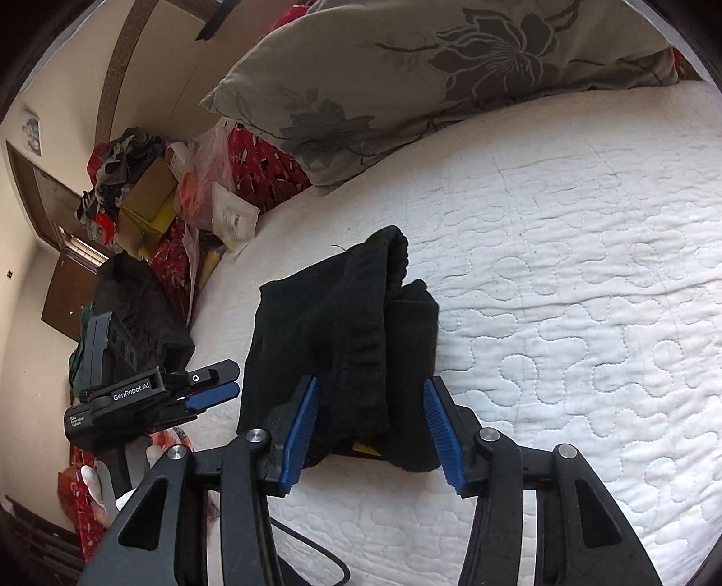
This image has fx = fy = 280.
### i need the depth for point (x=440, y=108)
That's 27.9 cm.

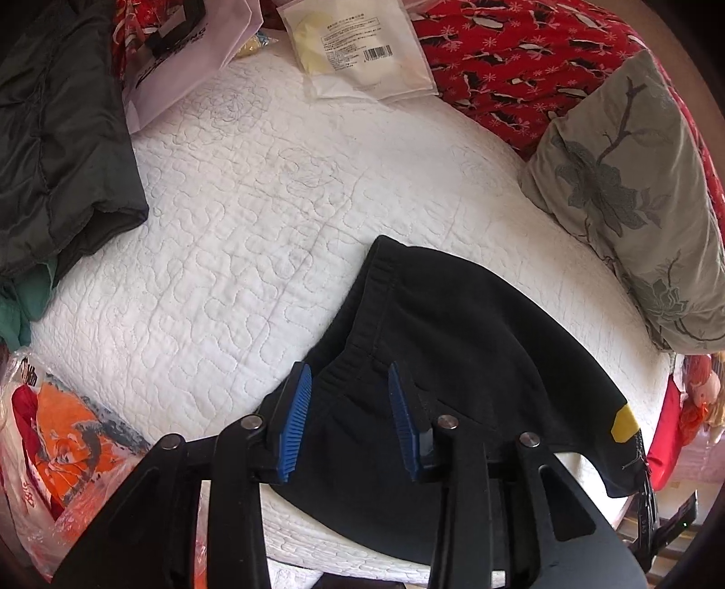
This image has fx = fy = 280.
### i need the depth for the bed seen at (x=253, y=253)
That's 22.2 cm.

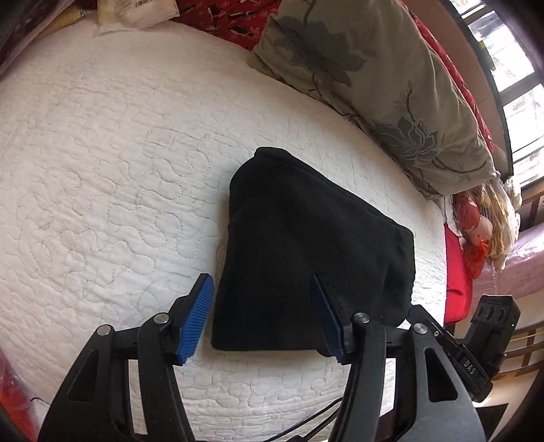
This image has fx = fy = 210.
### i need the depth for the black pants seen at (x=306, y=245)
That's 14.5 cm.

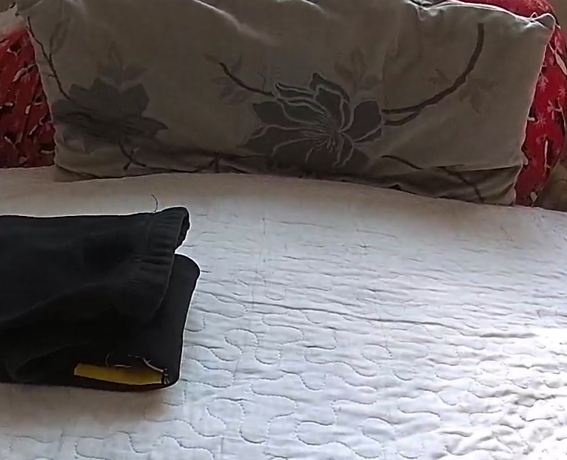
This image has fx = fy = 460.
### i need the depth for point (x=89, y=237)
That's 29.0 cm.

